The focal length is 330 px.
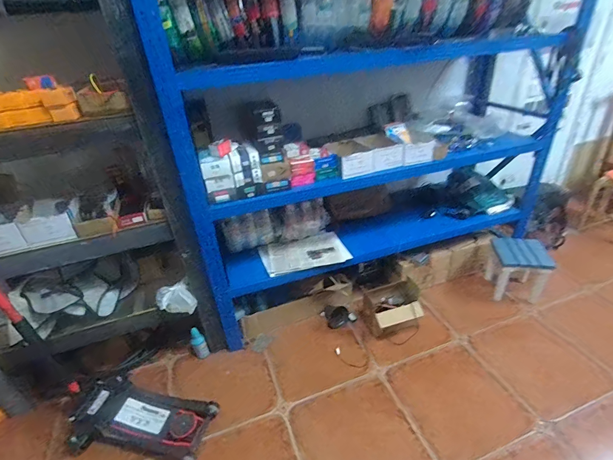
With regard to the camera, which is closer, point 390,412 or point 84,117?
point 84,117

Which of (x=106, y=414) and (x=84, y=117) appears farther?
(x=106, y=414)

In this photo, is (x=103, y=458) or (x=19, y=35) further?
(x=19, y=35)

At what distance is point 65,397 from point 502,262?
234.2 cm

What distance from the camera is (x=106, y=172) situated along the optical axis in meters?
1.483

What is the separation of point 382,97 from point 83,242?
1607 millimetres

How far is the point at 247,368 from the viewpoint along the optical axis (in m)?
1.640

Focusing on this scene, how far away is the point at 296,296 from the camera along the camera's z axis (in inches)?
72.80

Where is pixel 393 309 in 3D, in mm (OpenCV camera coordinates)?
(438, 403, 1689)

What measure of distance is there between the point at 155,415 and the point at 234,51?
5.093 feet

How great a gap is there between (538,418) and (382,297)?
2.636 ft

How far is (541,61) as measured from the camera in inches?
61.98

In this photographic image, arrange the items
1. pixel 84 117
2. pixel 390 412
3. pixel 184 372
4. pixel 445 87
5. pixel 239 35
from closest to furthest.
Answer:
pixel 84 117
pixel 239 35
pixel 390 412
pixel 184 372
pixel 445 87

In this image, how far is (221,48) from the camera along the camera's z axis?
4.313 feet

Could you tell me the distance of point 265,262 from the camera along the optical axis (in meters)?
1.712

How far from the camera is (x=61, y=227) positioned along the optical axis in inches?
50.22

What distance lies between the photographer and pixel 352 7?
1338 mm

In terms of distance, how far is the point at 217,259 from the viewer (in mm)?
1476

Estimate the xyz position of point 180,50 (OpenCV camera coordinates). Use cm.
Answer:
(-47.9, -68.0, 126.8)

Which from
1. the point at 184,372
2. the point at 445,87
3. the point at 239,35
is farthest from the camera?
the point at 445,87

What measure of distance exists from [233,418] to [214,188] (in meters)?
0.995

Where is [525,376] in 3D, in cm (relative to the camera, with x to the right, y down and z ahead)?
(101.6, 67.8, 155.0)

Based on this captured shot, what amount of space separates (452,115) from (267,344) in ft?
5.539
